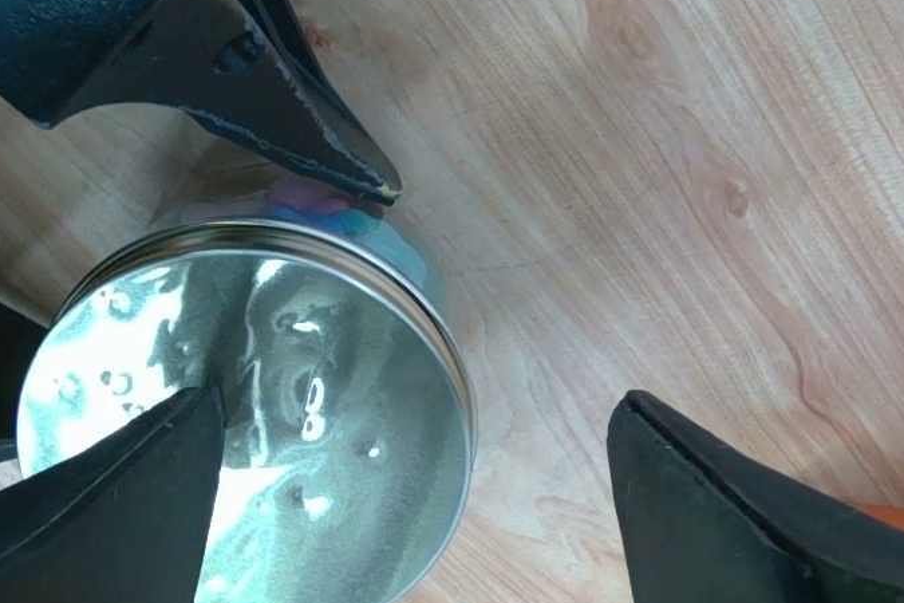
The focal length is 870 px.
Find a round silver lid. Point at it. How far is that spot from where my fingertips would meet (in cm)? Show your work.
Where the fingertips would meet: at (409, 409), depth ≈ 14.9 cm
Round silver lid: at (248, 307), depth ≈ 14.7 cm
Forward = object depth - fingertip depth = 14.7 - 14.9 = -0.2 cm
Right of the fingertips ≈ -2.7 cm
Down from the fingertips ≈ -1.7 cm
Straight-line distance = √(forward² + right² + down²) = √((-0.2)² + (-2.7)² + (-1.7)²) = 3.2 cm
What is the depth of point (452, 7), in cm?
19.0
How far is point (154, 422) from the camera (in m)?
0.12
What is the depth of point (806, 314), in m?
0.22
